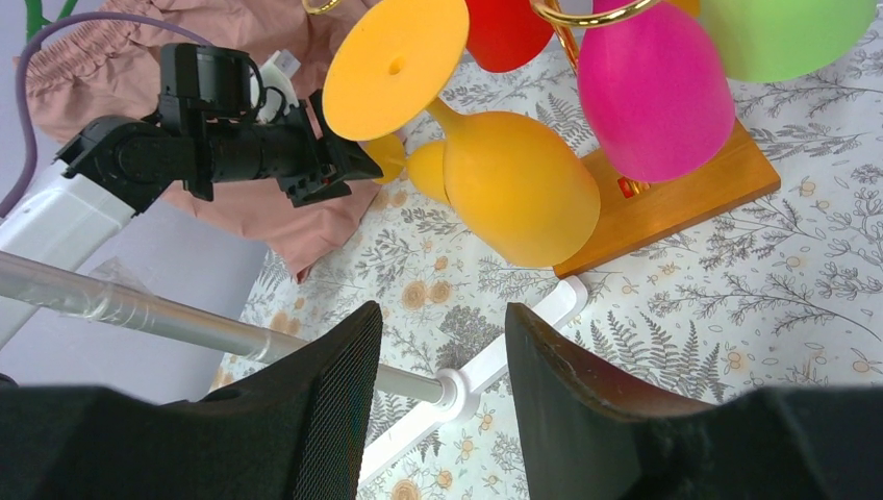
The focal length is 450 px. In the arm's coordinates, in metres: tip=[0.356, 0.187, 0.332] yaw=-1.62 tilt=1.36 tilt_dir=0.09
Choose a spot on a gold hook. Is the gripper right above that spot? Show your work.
Gold hook: at (586, 21)
Going straight down, the gripper lands at: (654, 407)
Gap right in the image ≈ 0.061 m (measured in the arm's xy plane; from this camera angle, the point appears left of the landing spot)
Gap up in the image ≈ 0.102 m
Image right, in the arm's axes = (cos(yaw), sin(yaw)) = (cos(-1.62), sin(-1.62)) = (-0.049, -0.999)
Image up, in the arm's axes = (-sin(yaw), cos(yaw)) = (0.999, -0.049)
Move = gap right · image right + gap up · image up = 0.061 · (-0.049, -0.999) + 0.102 · (0.999, -0.049) = (0.099, -0.066) m
New position = tip + move = (0.356, 0.187) + (0.099, -0.066) = (0.455, 0.121) m
Length of the move = √(0.099² + (-0.066)²) = 0.119 m
Lined up (within 0.02 m)? 0.119 ≥ 0.02, so no
